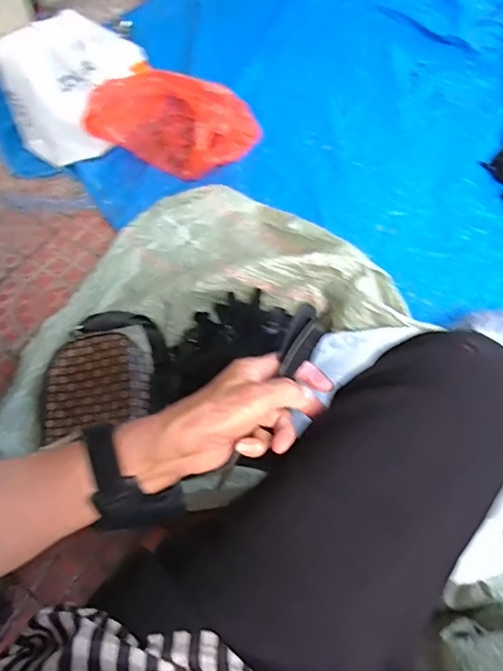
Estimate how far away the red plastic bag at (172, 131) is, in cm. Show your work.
Endpoints: (98, 85), (243, 157)
Real span ≈ 33.3 cm
Span in the image = sqrt((243 - 98)^2 + (157 - 85)^2) = 162 px
Focal length ≈ 520 px
Distance from the camera = focal length * real span / span in the image = 520 * 33.3 / 162 = 106.9 cm
